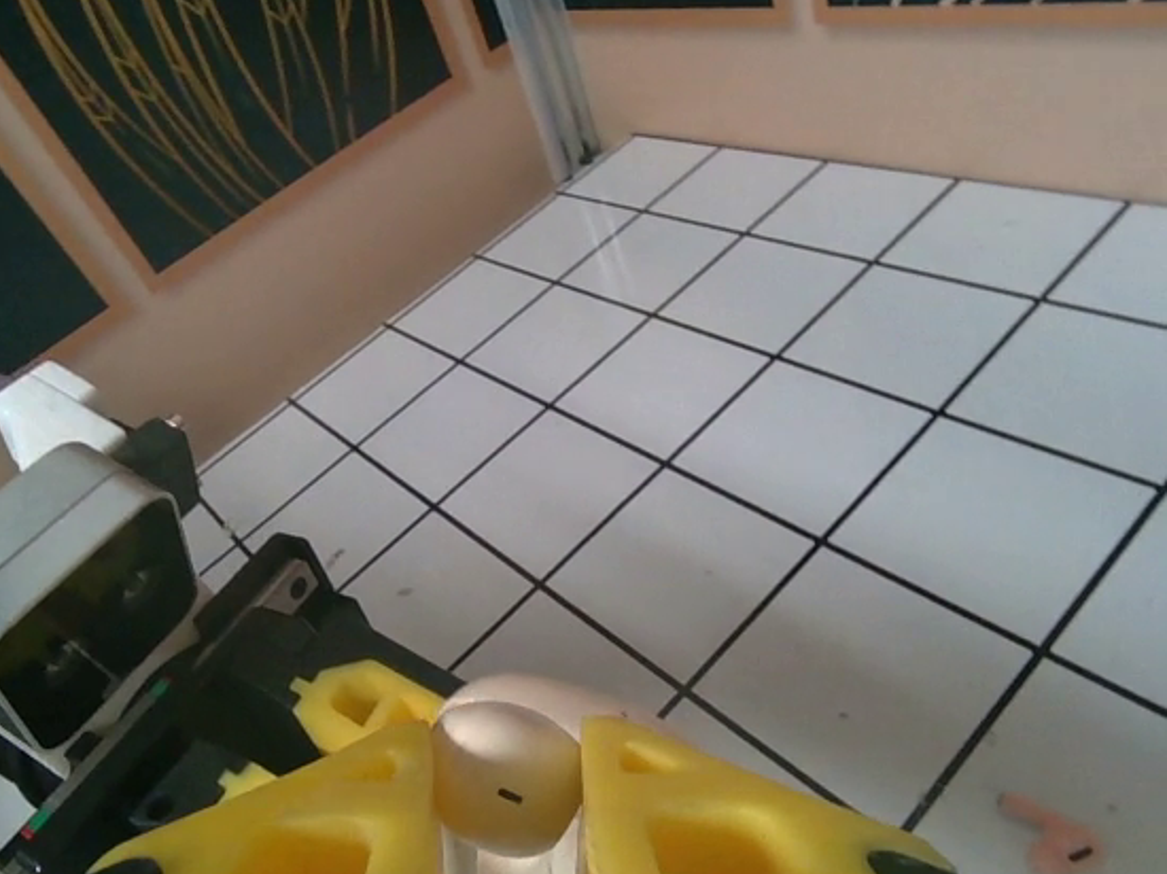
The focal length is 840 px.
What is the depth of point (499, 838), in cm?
8.5
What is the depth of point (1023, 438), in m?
0.40
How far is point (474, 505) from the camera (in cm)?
50.1
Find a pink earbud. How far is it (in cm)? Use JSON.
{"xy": [1051, 838], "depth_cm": 27.9}
